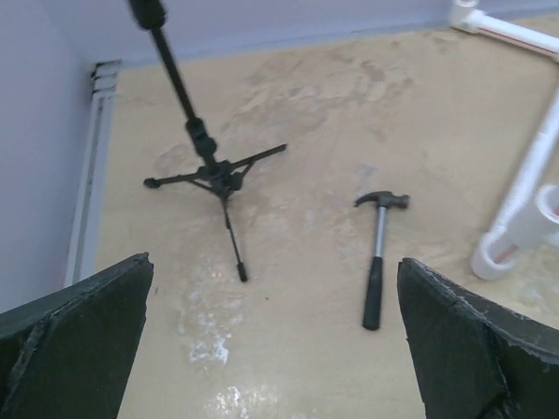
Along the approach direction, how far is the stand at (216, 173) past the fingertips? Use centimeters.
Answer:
23.9 centimeters along the approach axis.
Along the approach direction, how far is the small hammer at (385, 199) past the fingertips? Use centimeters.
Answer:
24.3 centimeters along the approach axis.
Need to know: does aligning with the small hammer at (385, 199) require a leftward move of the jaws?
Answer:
No
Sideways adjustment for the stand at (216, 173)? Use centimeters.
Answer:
Best guess: 8.0 centimeters to the left.
